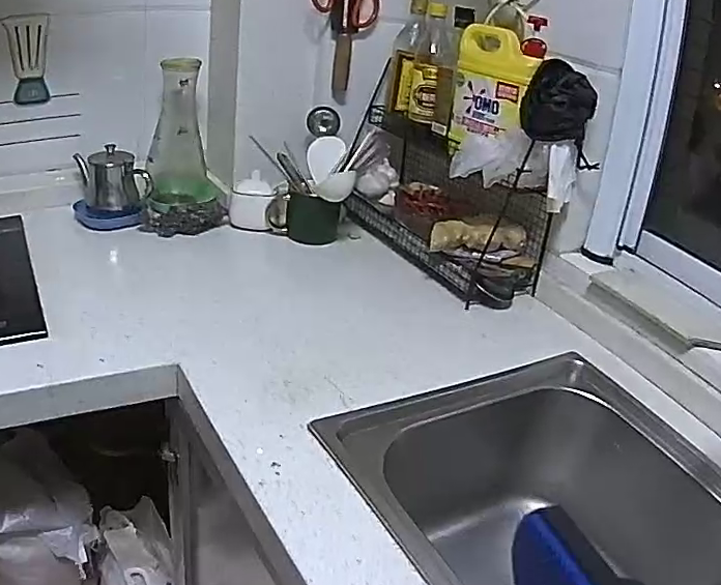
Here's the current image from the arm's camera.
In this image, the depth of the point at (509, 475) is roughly 642 mm.
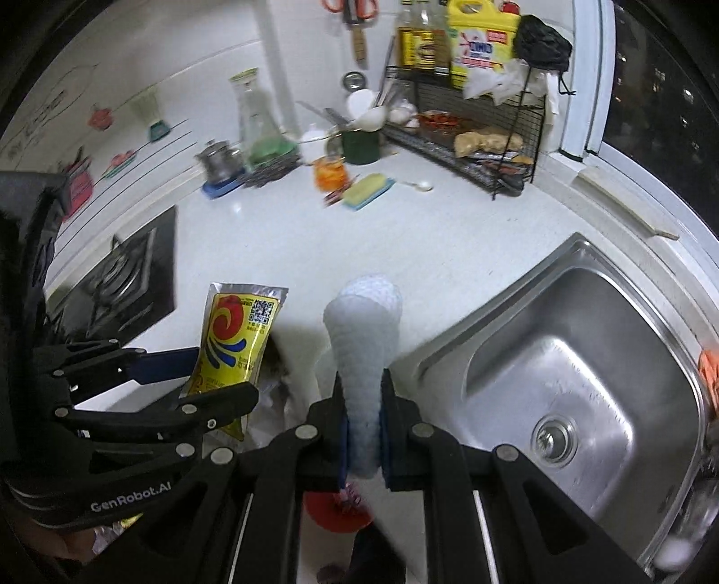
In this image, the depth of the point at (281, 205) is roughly 435 mm.
